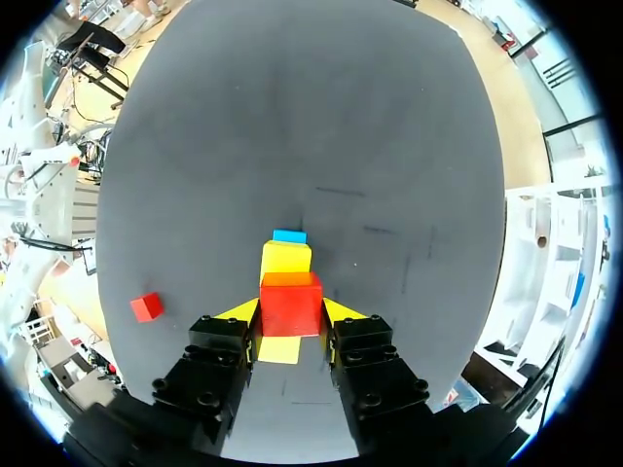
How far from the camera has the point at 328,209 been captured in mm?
216

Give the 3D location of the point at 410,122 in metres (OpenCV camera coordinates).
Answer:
(0.144, -0.136, 0.212)

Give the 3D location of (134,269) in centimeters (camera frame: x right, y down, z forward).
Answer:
(-22.9, 6.0, 21.7)

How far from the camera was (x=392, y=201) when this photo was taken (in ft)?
0.71

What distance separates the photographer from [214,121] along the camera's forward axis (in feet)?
0.70

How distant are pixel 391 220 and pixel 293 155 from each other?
131mm

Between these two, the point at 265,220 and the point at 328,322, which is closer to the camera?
the point at 328,322

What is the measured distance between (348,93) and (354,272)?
0.22 meters

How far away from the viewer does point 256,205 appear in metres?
0.21

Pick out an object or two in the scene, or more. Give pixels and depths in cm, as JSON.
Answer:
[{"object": "red cube", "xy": [290, 304], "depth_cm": 9.5}, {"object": "yellow cube", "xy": [285, 259], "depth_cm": 12.7}]

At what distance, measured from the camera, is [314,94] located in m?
0.21

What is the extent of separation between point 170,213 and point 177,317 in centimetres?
13.6

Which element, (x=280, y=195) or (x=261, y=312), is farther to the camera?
(x=280, y=195)

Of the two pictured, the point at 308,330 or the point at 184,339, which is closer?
the point at 308,330

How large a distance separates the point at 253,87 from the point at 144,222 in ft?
0.74

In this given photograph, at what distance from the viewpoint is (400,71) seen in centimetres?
21.0

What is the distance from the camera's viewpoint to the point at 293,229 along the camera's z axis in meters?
0.22

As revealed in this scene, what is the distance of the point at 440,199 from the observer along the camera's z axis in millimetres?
215
